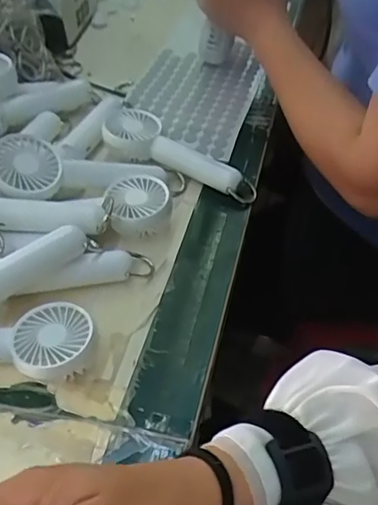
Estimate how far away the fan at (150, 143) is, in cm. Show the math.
Opposite edges: (101, 132), (256, 192)
Actual size ≈ 16.1 cm
Size in pixels = √((256 - 101)² + (192 - 132)²) = 166 px
Focal length ≈ 530 px
Distance from the camera = focal length × actual size / size in pixels = 530 × 16.1 / 166 = 51.4 cm
